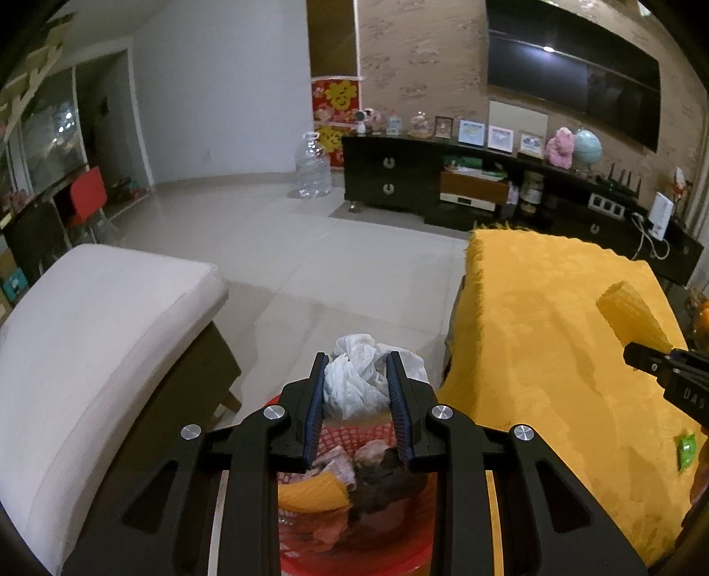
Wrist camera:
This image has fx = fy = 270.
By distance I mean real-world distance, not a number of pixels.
> Calculate the distance from the point at (510, 107) to the point at (134, 379). A rough figure will do.
~74 in
> How far is the point at (134, 379) from me, looking through this camera? A rough figure will do.
~11 in
> Is the point at (502, 299) at less than 6 in from the camera? Return a boolean.
false
> The point at (401, 233): more than 120 in from the lens or not? Return a boolean.
false
> Depth difference? the point at (314, 172) vs. the point at (299, 363). A rough figure will do.
~34 in
> From where this photo was taken, how far away is the point at (490, 376)? A rough figure will do.
~11 in
